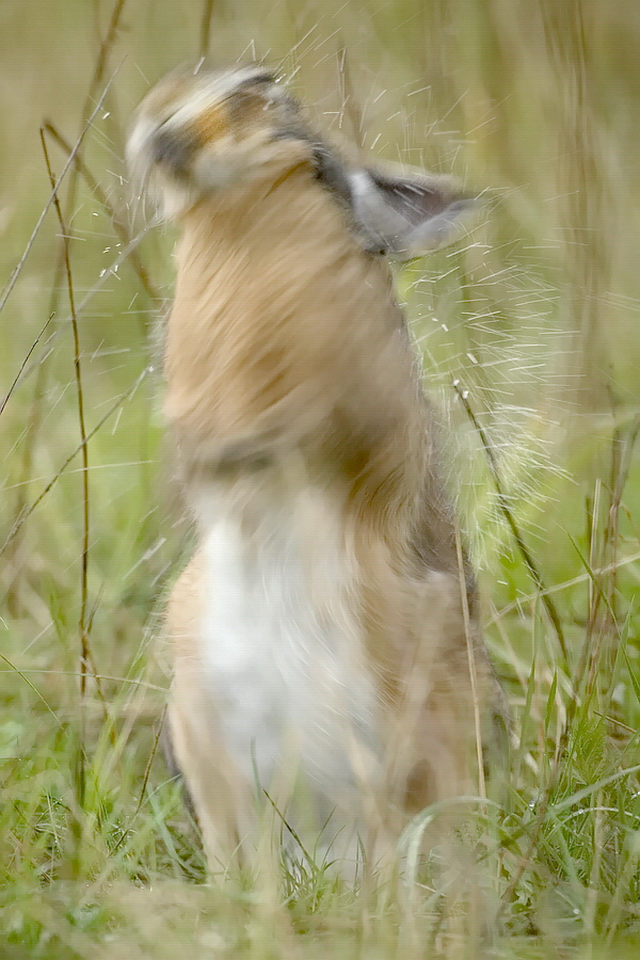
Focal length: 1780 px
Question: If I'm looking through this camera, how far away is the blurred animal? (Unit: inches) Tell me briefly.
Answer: Looks like 34.8 inches.

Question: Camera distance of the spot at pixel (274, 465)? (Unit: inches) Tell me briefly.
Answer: 34.8 inches from the camera.

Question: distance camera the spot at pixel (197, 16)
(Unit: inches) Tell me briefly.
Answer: Depth: 42.3 inches.

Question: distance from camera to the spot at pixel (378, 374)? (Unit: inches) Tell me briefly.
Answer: It's about 34.9 inches away.

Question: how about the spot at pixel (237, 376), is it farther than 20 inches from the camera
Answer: Yes

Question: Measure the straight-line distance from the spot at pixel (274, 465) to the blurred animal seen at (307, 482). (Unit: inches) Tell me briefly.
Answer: About 0.7 inches apart.

